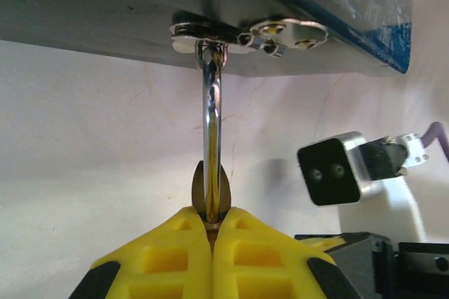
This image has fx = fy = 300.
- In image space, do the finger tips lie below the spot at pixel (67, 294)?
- No.
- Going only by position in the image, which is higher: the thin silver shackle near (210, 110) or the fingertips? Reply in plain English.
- The thin silver shackle near (210, 110) is higher in the image.
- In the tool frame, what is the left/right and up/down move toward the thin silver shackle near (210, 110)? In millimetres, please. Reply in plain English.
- 1 millimetre to the left and 41 millimetres up, then it's aligned.
